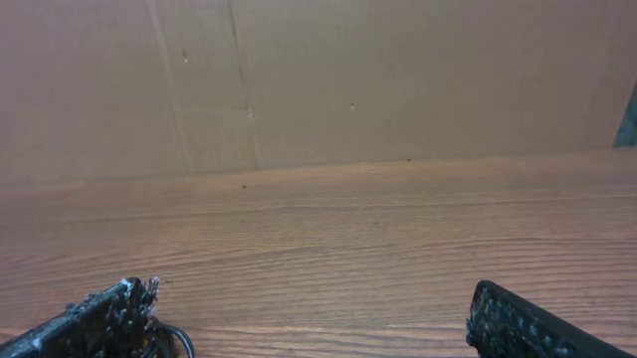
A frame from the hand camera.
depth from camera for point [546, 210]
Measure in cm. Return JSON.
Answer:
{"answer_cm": 43.2}
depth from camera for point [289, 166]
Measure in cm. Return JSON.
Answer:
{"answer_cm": 64.9}
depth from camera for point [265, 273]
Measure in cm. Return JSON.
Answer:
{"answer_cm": 37.5}
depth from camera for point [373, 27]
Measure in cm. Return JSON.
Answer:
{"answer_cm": 53.4}
